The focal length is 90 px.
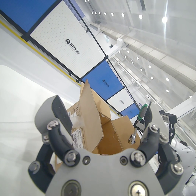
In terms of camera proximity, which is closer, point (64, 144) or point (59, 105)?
point (64, 144)

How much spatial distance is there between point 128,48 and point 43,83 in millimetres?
7172

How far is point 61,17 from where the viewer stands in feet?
5.545

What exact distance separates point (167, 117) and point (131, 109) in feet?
14.083

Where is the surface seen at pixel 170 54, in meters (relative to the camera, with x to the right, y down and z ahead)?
(3.829, -2.309, 4.246)

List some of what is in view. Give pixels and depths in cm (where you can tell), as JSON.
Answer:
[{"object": "ratchet", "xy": [141, 112]}, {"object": "box", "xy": [89, 115], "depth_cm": 27.5}]

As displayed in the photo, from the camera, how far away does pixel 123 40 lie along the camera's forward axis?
20.671ft

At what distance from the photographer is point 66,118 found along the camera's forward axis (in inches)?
4.19

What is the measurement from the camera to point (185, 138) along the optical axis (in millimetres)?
4870

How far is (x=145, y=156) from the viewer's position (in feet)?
0.193

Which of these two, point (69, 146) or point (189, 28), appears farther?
point (189, 28)

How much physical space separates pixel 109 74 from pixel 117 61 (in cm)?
523.7

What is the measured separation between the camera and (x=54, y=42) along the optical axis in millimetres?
1953

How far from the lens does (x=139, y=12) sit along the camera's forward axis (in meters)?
4.244

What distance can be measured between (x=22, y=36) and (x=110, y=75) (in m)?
2.285

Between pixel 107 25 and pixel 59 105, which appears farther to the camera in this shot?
pixel 107 25

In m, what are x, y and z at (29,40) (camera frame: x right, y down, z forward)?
(-1.418, -1.186, 1.822)

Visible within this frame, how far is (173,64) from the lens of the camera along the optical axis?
4.149 metres
